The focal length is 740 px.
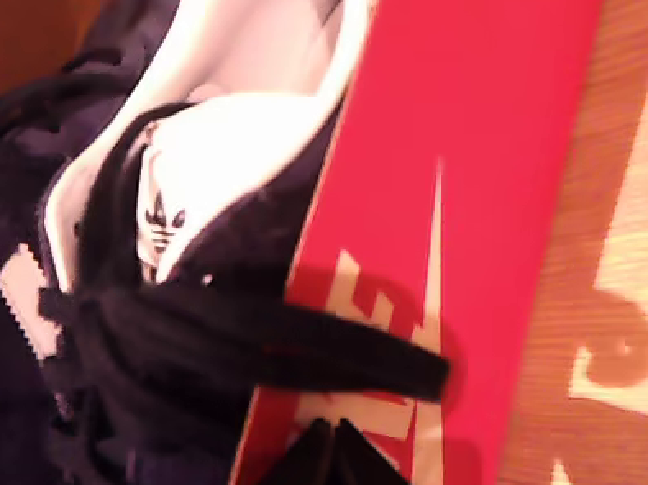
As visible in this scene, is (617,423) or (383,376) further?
(617,423)

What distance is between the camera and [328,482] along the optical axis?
108mm

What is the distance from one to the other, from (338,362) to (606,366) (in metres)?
0.09

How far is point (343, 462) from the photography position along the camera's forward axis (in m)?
0.11

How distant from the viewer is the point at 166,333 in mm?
117

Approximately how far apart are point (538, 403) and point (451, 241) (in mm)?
56

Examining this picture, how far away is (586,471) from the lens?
17.0 cm

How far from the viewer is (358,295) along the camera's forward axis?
5.04 inches

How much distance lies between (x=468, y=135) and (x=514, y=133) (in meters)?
0.02

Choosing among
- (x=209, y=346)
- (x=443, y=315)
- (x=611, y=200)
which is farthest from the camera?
(x=611, y=200)

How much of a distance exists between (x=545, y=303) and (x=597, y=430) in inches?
1.34

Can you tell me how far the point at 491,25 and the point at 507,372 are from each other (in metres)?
0.08

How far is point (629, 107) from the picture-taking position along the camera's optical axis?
0.640 ft

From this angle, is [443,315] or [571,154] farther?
[571,154]

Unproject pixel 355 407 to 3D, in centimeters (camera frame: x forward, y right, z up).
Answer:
(12.8, 0.5, -2.9)

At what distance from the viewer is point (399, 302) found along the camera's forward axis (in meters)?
0.14

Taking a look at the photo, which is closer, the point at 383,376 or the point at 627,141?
the point at 383,376

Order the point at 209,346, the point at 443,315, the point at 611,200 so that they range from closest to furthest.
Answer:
1. the point at 209,346
2. the point at 443,315
3. the point at 611,200

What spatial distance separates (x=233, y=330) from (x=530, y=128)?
9.9 cm

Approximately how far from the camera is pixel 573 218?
0.19m

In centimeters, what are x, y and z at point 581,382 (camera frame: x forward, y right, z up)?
(17.8, 6.1, -3.4)

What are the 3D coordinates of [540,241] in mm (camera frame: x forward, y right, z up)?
(189, 55, 0)

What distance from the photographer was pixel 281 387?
0.11 m
